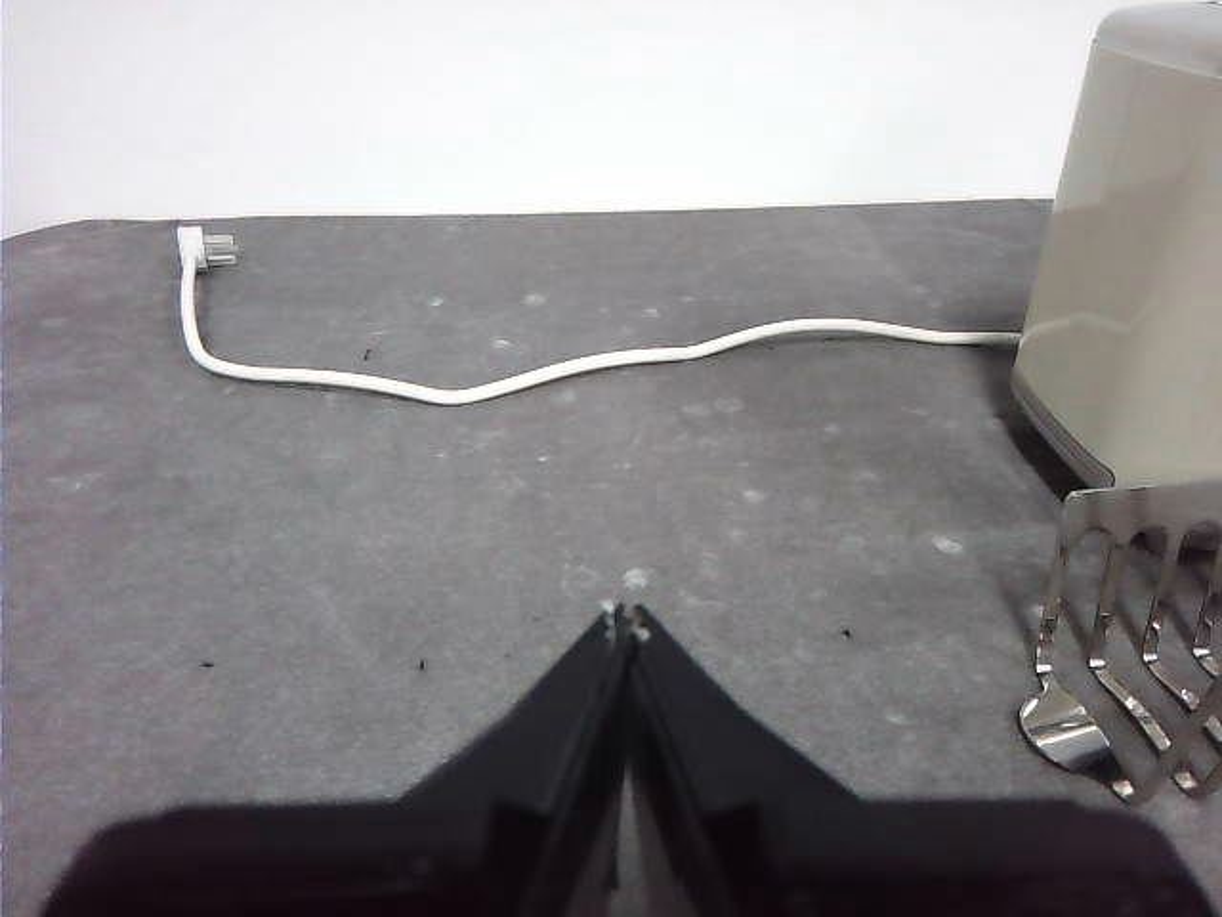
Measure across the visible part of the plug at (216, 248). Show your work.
Physical size ≈ 4.0 cm
Edges: (180, 248), (237, 248)
Size in the image = 237 - 180 = 57 px
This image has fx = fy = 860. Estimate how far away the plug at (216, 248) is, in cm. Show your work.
Distance from the camera = focal length * physical size / size in the image = 860 * 4.0 / 57 = 60.4 cm
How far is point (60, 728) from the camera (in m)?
0.270
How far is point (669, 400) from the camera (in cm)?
44.6
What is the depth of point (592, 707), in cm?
9.7
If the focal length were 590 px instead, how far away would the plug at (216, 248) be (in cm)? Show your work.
Distance from the camera = focal length * physical size / size in the image = 590 * 4.0 / 57 = 41.4 cm
